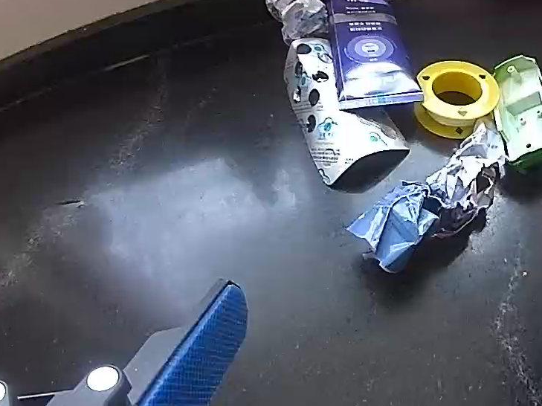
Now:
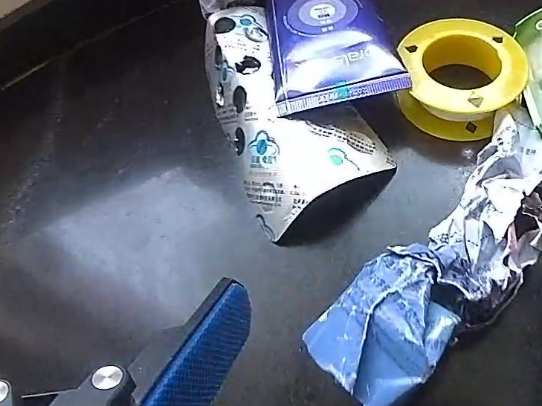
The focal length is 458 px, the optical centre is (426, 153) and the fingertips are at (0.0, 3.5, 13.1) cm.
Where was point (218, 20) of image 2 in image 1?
[299, 45]
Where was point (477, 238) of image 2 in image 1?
[452, 185]
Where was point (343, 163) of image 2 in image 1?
[377, 141]
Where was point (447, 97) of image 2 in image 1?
[445, 109]
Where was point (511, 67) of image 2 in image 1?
[488, 94]
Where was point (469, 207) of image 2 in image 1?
[450, 168]
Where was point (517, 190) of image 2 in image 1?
[480, 163]
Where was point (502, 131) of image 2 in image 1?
[477, 132]
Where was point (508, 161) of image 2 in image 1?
[478, 148]
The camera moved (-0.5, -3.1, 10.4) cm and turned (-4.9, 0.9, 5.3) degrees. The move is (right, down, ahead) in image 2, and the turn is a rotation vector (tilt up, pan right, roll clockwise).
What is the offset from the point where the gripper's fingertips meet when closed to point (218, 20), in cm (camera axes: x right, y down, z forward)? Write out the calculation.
Same point in image 1: (299, 45)
Lens distortion: too large to triangulate
Estimated depth ≈ 18.8 cm
Right of the camera ≈ -9.5 cm
Down from the camera ≈ -6.1 cm
Offset = (right, down, depth) - fingertips = (-9.5, -6.1, 18.8) - (0.0, 3.5, 13.1) = (-9.5, -9.6, 5.7) cm
Between the fingers? no
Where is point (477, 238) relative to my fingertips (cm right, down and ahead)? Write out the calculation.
Same point in image 1: (452, 185)
Lens distortion: small
With the camera's turn undone = (452, 185) rotated by (4.9, -0.9, -5.3) degrees = (446, 144)
Parallax in y = 144 - 238 = -94 px
Pixels from centre = 144 - 153 = -9 px
Depth = (focal length * move down - pixels from centre * move ahead) / parallax = (458 * (-3.1) - (-9) * 10.4) / (-94) = (-1419.8 - (-93.6)) / (-94) = -1326.2 / (-94) = 14.1 cm
Right of the camera = (x - centre x) * depth / focal length = (477 - 426) * 14.1 / 458 = 1.6 cm
Down from the camera = (y - centre y) * depth / focal length = (238 - 153) * 14.1 / 458 = 2.6 cm
Offset = (right, down, depth) - fingertips = (1.6, 2.6, 14.1) - (0.0, 3.5, 13.1) = (1.6, -0.9, 1.0) cm
Between the fingers? maybe
